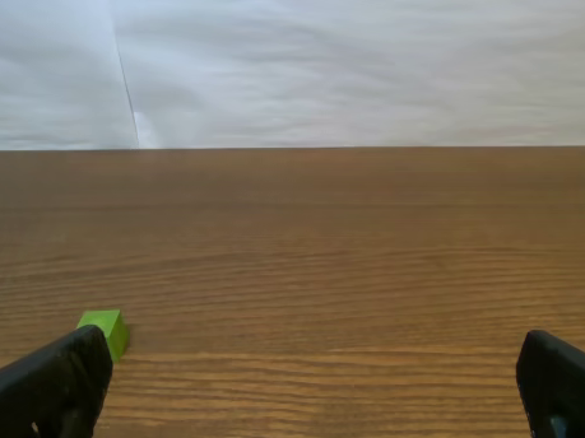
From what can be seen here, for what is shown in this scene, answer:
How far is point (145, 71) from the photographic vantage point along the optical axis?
0.575 metres

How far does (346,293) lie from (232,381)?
0.405 feet

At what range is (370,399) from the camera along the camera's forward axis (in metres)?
0.274

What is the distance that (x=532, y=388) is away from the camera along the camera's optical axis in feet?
0.294

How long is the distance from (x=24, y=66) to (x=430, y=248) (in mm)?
571

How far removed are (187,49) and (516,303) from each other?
0.490 metres

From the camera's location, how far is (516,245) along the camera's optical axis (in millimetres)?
415

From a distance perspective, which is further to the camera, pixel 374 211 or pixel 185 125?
pixel 185 125

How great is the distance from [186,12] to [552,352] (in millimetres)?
565

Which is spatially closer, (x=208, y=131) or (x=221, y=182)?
(x=221, y=182)

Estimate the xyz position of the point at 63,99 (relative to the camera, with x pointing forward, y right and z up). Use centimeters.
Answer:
(59.8, -32.1, 16.7)

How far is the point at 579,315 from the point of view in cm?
33.2

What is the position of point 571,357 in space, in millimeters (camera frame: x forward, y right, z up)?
(79, 55, -27)

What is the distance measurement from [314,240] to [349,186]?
126mm

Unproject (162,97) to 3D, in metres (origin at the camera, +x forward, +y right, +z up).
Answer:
(0.593, -0.181, 0.170)

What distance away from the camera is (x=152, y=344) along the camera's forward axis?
32.0cm

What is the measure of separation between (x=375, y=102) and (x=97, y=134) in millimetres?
408

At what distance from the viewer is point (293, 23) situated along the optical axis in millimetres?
537

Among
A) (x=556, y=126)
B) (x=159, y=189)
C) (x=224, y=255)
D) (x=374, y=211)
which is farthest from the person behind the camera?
(x=556, y=126)

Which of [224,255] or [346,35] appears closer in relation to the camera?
[224,255]

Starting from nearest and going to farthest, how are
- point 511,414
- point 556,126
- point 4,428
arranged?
point 4,428
point 511,414
point 556,126

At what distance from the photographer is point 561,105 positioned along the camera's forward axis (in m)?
0.590

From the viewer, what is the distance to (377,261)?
0.397 metres
